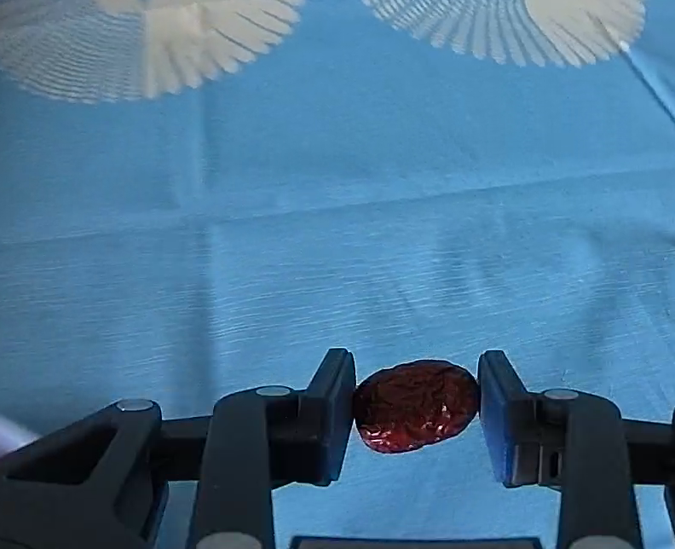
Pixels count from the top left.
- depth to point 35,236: 31.9 cm
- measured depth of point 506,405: 11.0 cm
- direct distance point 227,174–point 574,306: 19.8 cm
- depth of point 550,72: 40.7 cm
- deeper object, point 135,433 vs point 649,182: point 649,182
